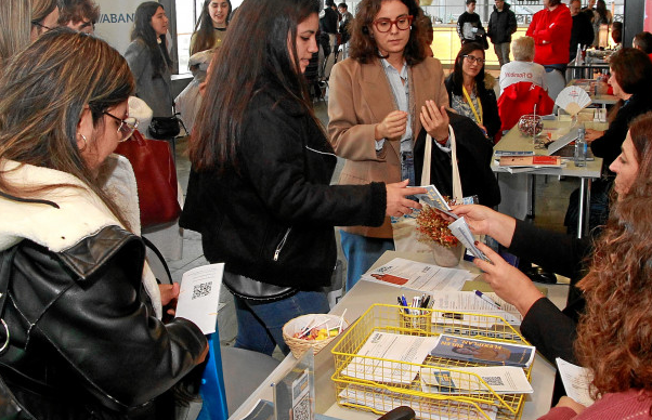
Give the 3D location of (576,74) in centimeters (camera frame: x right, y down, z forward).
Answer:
(429, -232, 1201)

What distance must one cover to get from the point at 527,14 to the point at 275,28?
67.4 feet

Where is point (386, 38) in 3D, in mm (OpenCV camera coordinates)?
(246, -700, 2890)

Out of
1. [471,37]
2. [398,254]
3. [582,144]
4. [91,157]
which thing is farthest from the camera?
[471,37]

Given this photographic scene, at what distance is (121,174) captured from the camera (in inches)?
80.3

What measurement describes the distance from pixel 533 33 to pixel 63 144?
917 centimetres

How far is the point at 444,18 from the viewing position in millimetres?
21799

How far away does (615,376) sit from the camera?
0.98 metres

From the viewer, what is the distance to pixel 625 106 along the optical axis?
179 inches

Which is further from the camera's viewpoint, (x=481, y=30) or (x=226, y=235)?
(x=481, y=30)

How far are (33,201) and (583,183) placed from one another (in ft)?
12.6

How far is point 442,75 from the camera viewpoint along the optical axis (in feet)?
10.3

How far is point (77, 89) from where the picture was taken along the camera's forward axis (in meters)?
1.33

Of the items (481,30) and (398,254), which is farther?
(481,30)

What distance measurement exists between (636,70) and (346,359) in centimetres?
369

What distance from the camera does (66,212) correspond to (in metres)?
1.15

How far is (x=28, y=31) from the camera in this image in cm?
213

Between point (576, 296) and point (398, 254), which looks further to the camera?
point (398, 254)

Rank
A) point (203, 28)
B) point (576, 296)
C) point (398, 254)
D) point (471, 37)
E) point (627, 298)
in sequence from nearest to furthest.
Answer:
point (627, 298) < point (576, 296) < point (398, 254) < point (203, 28) < point (471, 37)

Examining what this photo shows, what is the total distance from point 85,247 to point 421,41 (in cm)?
219

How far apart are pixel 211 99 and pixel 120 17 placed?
7673 mm

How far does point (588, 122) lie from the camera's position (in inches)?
228

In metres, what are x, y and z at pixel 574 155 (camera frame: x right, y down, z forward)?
(1.63, -0.36, 4.63)
